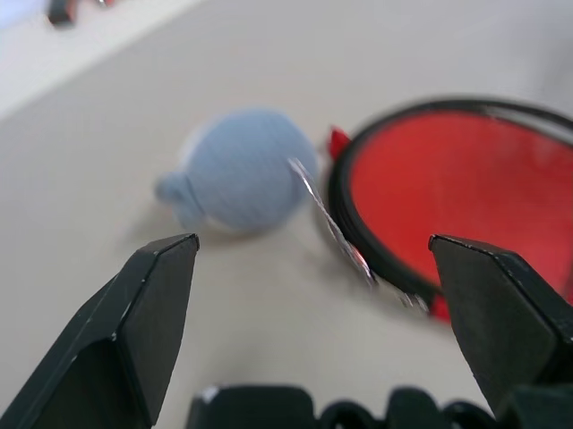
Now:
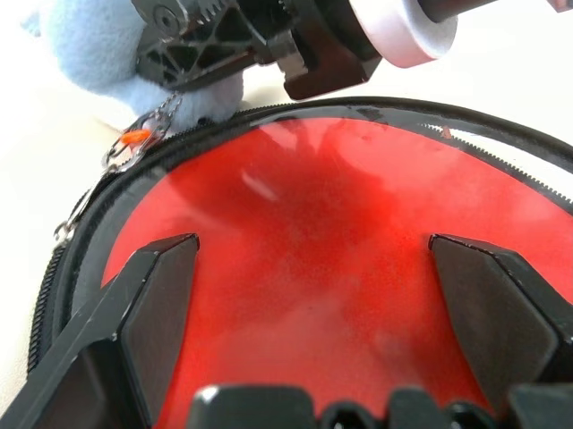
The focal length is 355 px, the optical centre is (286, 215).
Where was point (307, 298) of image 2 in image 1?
[472, 182]
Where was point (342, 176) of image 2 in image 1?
[470, 129]
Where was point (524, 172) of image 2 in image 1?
[566, 119]
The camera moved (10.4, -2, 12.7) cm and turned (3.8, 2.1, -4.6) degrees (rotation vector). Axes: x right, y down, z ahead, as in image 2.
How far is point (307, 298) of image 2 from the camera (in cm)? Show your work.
In image 1: (472, 182)
Lens distortion: small
With the camera's turn undone = (472, 182) rotated by (-3.8, -2.1, 4.6) degrees = (456, 220)
Shift in x = 456 - 307 = 149 px
Pixels from centre = 456 - 286 = 170 px
Depth = (focal length · move right - pixels from centre · move ahead) / shift = (355 · 10.4 - 170 · 12.7) / 149 = (3692 - 2159) / 149 = 1533 / 149 = 10.3 cm
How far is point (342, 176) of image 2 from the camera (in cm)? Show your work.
In image 1: (470, 129)
Lens distortion: small
With the camera's turn undone = (470, 129) rotated by (-3.8, -2.1, 4.6) degrees = (457, 169)
Shift in x = 457 - 342 = 115 px
Pixels from centre = 457 - 286 = 171 px
Depth = (focal length · move right - pixels from centre · move ahead) / shift = (355 · 10.4 - 171 · 12.7) / 115 = (3692 - 2171.7) / 115 = 1520.3 / 115 = 13.2 cm
